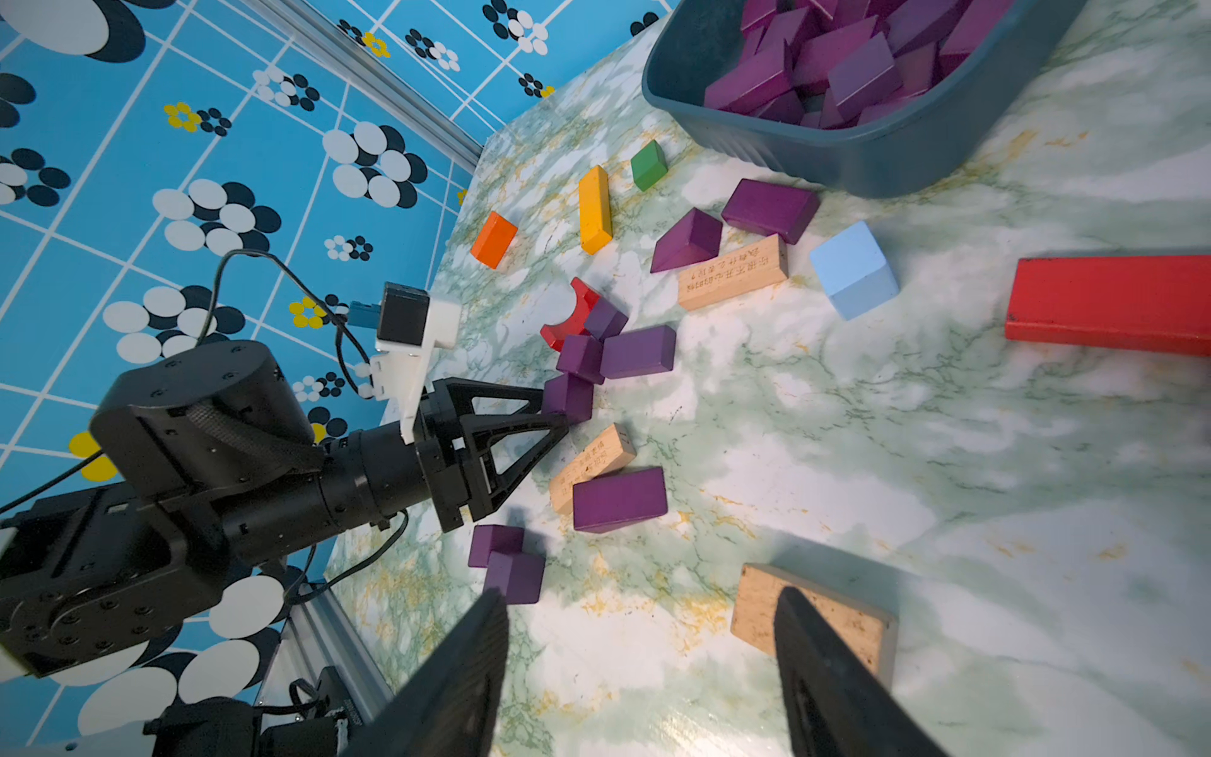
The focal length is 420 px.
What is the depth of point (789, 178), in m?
0.287
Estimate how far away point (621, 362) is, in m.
0.311
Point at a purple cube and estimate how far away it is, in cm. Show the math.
Location: (615, 500)
Edges: (573, 511), (665, 490)
Apparent span = √((665 − 573)² + (511 − 490)²) = 94 px
True span ≈ 6.2 cm
Depth = focal length × true span / apparent span = 420 × 6.2 / 94 = 27.7 cm
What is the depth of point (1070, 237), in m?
0.182
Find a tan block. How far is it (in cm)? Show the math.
Location: (746, 269)
Edges: (679, 291), (786, 255)
Apparent span = √((786 − 679)² + (291 − 255)²) = 113 px
True span ≈ 7.3 cm
Depth = focal length × true span / apparent span = 420 × 7.3 / 113 = 27.1 cm
